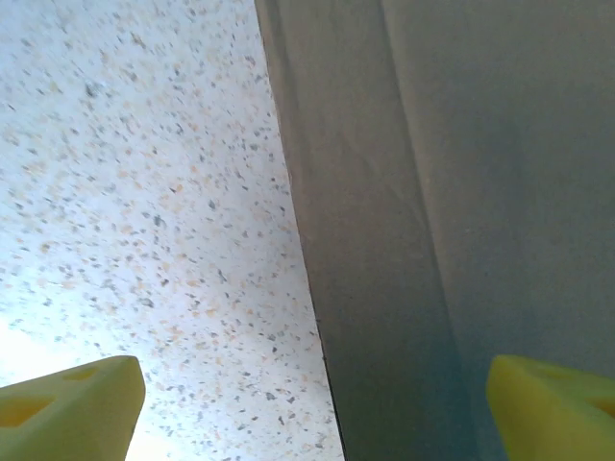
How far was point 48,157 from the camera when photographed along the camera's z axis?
0.18m

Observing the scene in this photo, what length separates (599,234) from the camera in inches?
7.10

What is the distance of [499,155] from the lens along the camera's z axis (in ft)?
0.59

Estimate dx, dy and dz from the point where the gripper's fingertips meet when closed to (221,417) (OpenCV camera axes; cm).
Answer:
(-4.1, 4.8, 7.6)

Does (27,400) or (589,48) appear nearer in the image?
(27,400)

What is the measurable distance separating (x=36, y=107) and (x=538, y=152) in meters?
0.24

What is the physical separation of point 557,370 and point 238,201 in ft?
0.47

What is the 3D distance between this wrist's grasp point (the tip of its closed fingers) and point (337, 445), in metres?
0.10

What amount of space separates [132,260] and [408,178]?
5.25 inches

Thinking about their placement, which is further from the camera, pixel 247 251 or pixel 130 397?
pixel 247 251

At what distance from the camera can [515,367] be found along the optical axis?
8.2 centimetres

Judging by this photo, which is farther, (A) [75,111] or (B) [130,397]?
(A) [75,111]

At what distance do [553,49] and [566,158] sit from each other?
58mm

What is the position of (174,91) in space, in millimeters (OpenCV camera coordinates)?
(-67, -71, 185)

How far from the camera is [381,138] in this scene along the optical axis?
174mm

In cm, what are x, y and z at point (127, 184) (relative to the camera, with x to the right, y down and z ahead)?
(-8.6, -2.4, 17.8)

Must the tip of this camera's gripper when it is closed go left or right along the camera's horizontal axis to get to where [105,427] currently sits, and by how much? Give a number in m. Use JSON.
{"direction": "left", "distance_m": 0.045}

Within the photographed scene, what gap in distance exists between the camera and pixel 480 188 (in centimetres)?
17.6

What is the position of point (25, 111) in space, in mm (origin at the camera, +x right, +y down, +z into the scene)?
(-136, -59, 178)

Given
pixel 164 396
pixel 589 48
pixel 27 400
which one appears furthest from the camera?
pixel 589 48

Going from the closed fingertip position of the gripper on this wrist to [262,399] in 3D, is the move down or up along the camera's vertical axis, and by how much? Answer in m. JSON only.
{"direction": "down", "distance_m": 0.041}

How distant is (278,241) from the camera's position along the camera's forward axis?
18.1cm

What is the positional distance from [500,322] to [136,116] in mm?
196

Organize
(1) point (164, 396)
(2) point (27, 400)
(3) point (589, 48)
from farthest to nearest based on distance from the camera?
(3) point (589, 48)
(1) point (164, 396)
(2) point (27, 400)

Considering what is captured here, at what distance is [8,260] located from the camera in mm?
170

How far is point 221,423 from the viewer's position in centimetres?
16.9

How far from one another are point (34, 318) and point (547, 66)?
27.5cm
